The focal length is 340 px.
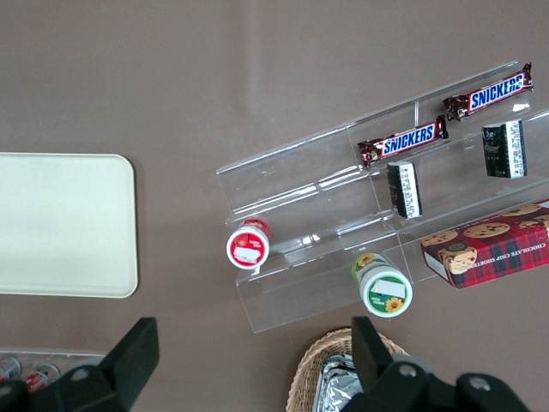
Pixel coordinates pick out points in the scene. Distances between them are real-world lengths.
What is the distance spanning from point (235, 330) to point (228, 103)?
0.40 meters

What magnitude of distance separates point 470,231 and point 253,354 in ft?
1.39

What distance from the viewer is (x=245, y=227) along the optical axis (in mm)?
434

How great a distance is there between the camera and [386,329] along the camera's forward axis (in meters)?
0.60

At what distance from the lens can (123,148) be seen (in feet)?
1.93

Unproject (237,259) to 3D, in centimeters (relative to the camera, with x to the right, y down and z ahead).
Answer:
(-5.4, 7.2, 43.4)

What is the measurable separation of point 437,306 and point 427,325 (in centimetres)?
3.8

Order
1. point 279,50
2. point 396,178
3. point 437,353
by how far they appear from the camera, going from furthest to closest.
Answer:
point 437,353 → point 279,50 → point 396,178

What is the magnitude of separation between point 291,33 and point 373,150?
0.23m

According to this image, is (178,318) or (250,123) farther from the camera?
(178,318)

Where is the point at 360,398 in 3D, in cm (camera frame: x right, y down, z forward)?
(2.1, 5.0, 8.8)

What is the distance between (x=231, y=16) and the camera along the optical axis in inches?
21.47

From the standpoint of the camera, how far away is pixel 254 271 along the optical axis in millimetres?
500

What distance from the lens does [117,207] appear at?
600mm

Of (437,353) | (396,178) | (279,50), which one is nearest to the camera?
(396,178)

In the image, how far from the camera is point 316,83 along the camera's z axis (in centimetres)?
55.2

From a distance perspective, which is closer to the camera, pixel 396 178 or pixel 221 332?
pixel 396 178

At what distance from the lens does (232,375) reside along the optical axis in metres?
0.63

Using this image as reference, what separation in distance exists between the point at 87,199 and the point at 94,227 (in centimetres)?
5.2

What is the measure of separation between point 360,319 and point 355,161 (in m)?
0.45

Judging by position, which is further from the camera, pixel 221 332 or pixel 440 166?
pixel 221 332

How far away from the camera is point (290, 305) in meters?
0.50

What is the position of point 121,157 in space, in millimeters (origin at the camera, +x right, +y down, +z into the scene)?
(-272, -79, 586)
